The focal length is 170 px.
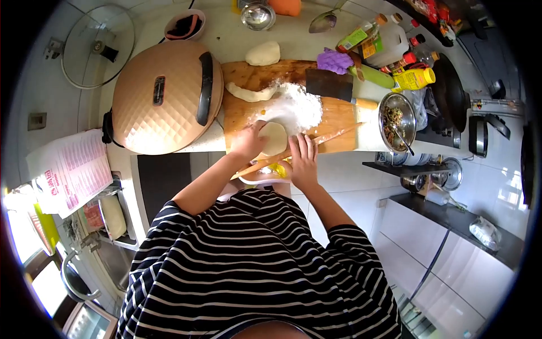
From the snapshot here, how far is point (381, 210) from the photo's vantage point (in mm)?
1398

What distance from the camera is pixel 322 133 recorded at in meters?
0.504

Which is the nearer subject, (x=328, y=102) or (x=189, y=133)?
(x=189, y=133)

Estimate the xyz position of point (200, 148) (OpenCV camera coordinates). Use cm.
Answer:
(-19.8, -5.0, 48.9)

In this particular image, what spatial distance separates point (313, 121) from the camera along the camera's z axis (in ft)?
1.618

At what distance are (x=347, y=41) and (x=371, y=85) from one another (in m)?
0.197

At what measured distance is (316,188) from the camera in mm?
441

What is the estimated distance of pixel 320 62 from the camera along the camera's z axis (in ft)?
1.464

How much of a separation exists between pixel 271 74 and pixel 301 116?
0.151 meters

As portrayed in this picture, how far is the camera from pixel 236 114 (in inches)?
18.50

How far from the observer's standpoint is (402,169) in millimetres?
818

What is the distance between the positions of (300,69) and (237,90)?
203 millimetres

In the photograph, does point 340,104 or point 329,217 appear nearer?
point 329,217

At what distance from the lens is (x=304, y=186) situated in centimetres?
44.4

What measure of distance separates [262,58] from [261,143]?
234 mm

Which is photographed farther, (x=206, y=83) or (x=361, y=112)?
(x=361, y=112)

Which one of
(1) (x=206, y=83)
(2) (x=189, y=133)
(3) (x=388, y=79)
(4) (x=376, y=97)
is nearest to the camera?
(1) (x=206, y=83)

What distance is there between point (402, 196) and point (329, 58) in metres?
1.496

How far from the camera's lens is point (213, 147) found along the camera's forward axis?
0.500m

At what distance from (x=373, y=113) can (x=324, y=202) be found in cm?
37.6

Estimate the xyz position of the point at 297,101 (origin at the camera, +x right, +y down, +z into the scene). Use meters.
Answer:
(0.087, -0.184, 0.474)

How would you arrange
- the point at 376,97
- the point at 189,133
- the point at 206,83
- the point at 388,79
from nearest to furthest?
the point at 206,83
the point at 189,133
the point at 388,79
the point at 376,97

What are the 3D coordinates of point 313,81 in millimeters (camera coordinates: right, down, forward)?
(139, -246, 458)
